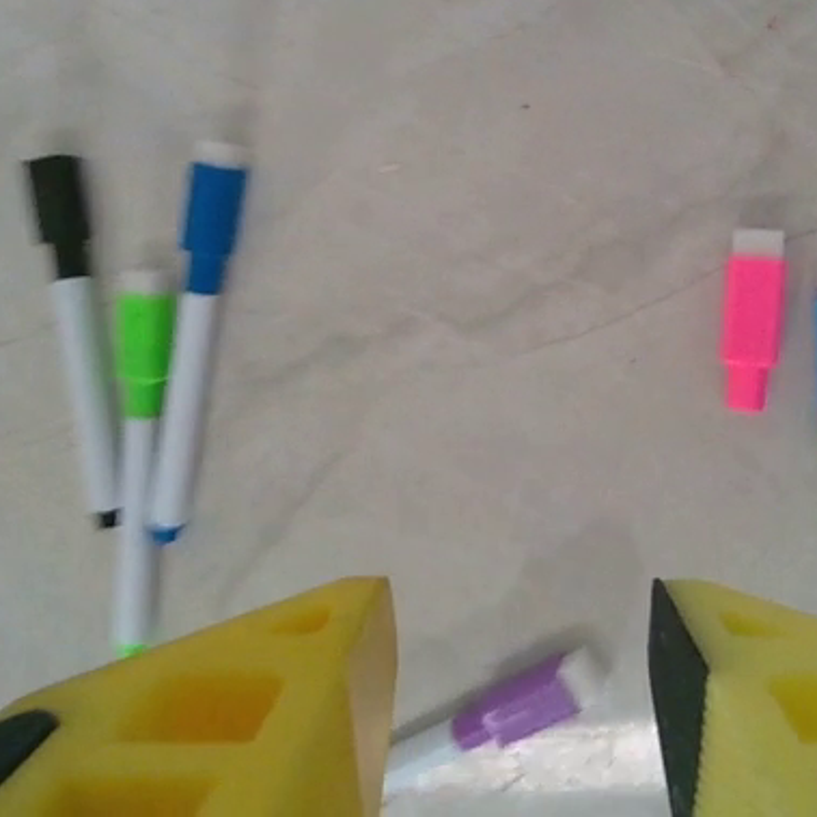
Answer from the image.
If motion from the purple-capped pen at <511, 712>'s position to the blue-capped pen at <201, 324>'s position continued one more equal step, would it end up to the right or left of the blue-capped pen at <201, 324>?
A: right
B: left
B
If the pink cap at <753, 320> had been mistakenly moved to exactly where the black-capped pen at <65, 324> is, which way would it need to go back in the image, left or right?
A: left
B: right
B
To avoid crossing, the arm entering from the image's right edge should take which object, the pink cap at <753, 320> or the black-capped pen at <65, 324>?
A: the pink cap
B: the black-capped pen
A
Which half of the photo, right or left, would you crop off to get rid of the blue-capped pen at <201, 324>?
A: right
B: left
B
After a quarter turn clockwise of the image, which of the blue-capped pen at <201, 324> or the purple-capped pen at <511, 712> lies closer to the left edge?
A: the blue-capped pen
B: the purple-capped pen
B
